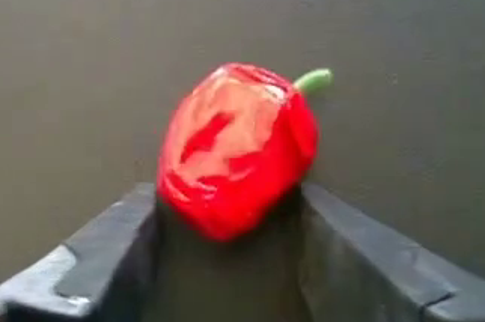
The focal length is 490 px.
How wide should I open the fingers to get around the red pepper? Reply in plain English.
Width-wise, the red pepper comes in at 1.2 inches.
